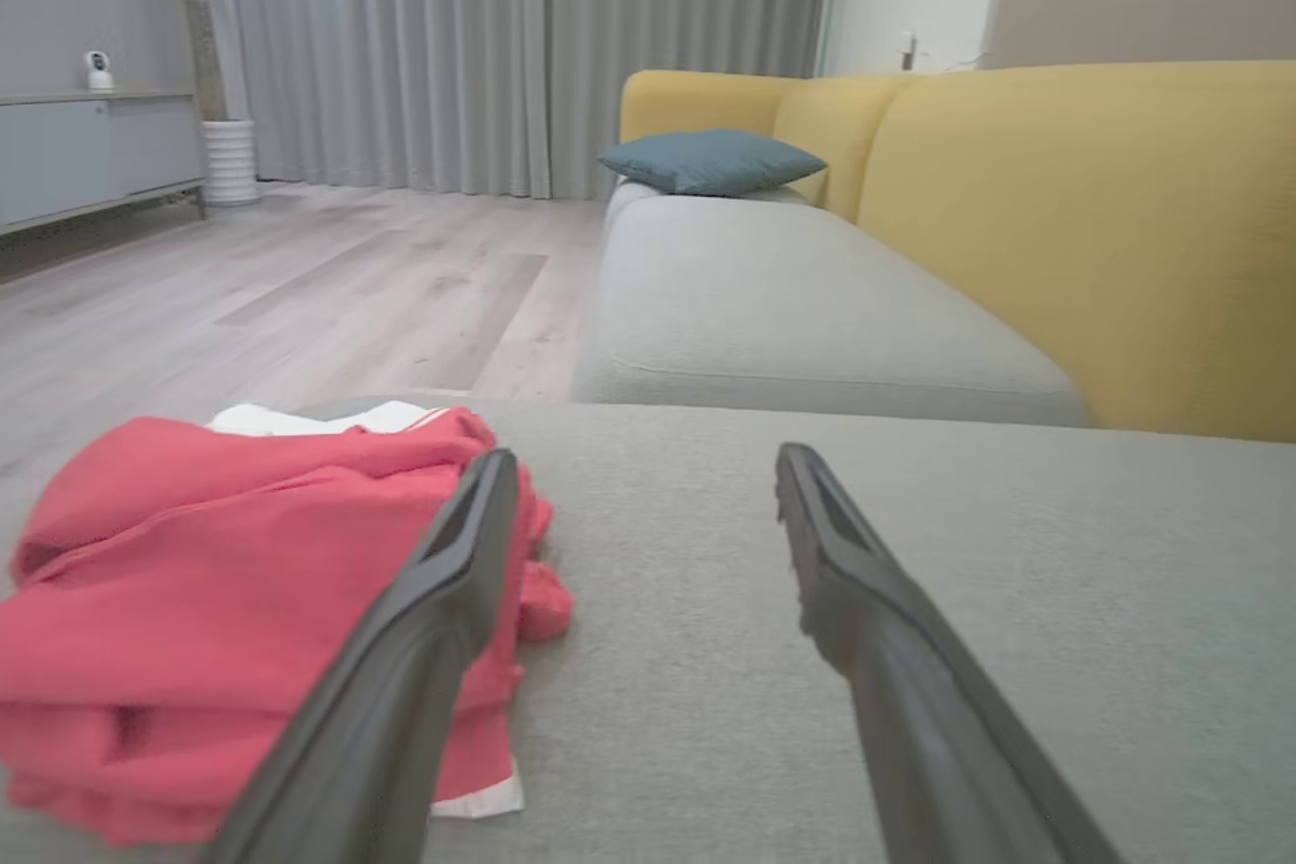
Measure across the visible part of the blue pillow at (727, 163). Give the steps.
Actual size: about 62.8 cm
Opposite edges: (600, 163), (824, 163)
Size in pixels = 824 - 600 = 224 px
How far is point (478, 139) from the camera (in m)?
3.545
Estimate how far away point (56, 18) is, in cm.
220.6
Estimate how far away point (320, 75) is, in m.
3.403
